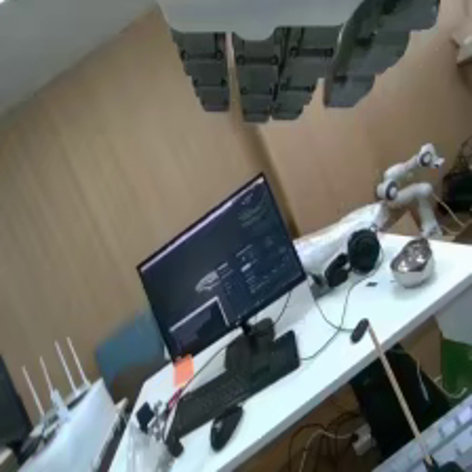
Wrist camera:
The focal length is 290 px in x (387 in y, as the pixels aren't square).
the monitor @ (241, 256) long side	54 centimetres
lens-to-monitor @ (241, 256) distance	104 centimetres
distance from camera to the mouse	72 centimetres
